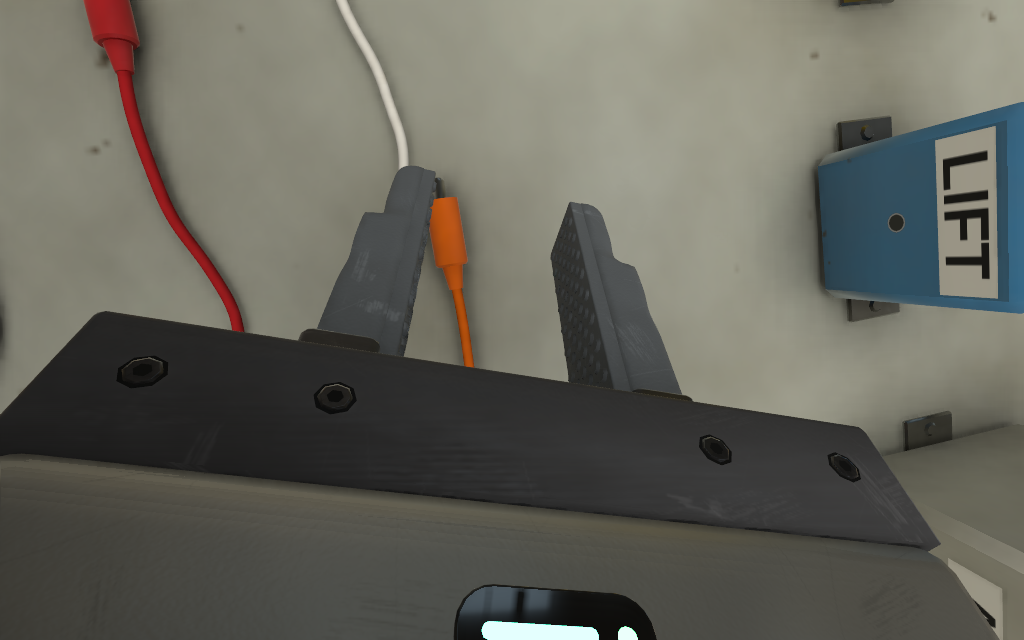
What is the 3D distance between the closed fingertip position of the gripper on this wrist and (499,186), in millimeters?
77

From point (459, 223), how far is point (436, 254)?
16mm

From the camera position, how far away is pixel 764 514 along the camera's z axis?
62 millimetres

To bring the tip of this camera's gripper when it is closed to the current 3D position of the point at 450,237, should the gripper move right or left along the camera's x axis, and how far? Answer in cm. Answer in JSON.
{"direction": "left", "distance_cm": 2.1}

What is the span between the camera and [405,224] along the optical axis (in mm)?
113

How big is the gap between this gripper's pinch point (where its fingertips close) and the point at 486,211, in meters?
0.074

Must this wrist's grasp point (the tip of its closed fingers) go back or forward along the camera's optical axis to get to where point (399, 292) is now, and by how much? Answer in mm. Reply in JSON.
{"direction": "back", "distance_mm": 53}

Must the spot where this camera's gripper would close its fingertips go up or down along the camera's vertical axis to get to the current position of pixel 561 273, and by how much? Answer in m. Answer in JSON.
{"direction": "down", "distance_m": 0.018}

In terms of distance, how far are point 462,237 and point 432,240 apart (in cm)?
1.3

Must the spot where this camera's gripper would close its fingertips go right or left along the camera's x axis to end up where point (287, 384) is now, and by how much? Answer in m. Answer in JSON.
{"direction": "left", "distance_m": 0.022}

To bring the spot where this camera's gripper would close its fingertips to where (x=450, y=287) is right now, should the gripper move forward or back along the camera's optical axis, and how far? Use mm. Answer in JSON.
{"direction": "forward", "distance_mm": 64}

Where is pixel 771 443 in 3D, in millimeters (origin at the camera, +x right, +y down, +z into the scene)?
(37, 18, 72)

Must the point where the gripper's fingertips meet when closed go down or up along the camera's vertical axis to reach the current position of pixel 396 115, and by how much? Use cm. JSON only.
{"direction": "up", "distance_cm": 5.4}

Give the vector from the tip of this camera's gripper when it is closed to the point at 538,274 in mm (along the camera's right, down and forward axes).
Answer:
(17, 11, 79)

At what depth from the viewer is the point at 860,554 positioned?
0.198 ft

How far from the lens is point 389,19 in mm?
206

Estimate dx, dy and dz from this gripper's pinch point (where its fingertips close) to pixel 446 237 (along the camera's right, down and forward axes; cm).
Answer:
(-2.3, -0.3, 5.6)

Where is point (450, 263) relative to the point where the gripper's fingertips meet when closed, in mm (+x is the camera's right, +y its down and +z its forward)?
(-21, 8, 58)

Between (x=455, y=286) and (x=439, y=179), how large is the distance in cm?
4.5

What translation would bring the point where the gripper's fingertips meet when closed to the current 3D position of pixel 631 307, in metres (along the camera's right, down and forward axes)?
(0.031, 0.029, -0.038)
